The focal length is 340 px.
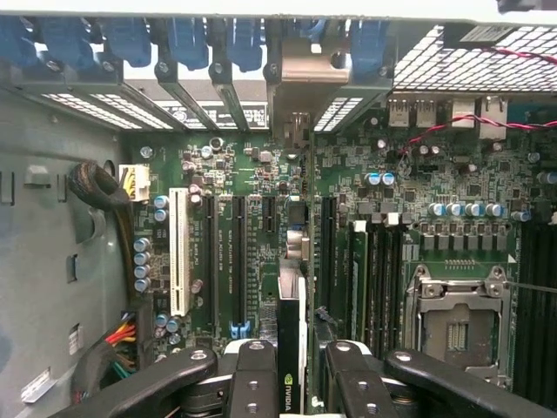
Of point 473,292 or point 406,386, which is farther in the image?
point 473,292

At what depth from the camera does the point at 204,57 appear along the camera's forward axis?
12.0 centimetres

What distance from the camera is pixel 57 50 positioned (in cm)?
11.5

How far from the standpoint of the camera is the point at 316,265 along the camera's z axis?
240 mm

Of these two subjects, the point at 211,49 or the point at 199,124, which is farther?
the point at 199,124

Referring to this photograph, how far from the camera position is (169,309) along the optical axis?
0.24m

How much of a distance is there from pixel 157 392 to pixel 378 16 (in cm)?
10.9

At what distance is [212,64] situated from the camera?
125 mm

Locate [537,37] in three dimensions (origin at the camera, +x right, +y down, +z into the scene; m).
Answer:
(0.099, -0.067, 0.130)

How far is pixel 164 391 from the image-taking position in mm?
83

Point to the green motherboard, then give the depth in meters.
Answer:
(262, 174), 0.238 meters

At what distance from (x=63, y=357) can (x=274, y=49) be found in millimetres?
180

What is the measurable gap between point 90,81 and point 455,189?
228 mm

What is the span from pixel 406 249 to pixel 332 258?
5.3cm

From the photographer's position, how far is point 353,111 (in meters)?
0.17

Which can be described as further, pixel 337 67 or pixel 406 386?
pixel 337 67

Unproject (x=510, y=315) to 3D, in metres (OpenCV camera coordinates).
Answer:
(0.169, 0.075, 0.246)

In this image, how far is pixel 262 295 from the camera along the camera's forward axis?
0.798 ft
